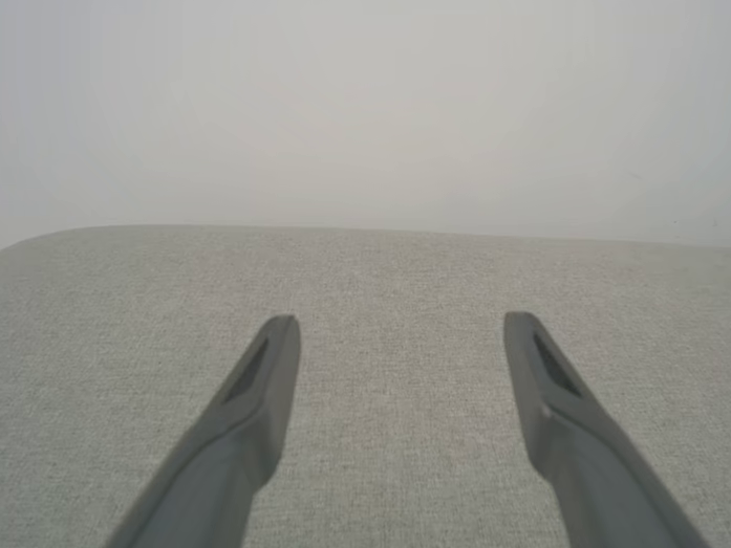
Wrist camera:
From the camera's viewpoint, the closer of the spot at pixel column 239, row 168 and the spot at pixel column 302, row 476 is the spot at pixel column 302, row 476.
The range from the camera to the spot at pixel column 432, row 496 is 0.249m.
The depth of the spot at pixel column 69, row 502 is 0.249m.
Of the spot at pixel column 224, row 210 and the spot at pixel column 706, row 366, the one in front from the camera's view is the spot at pixel column 706, row 366.
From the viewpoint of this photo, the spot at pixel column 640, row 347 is 0.338m away.
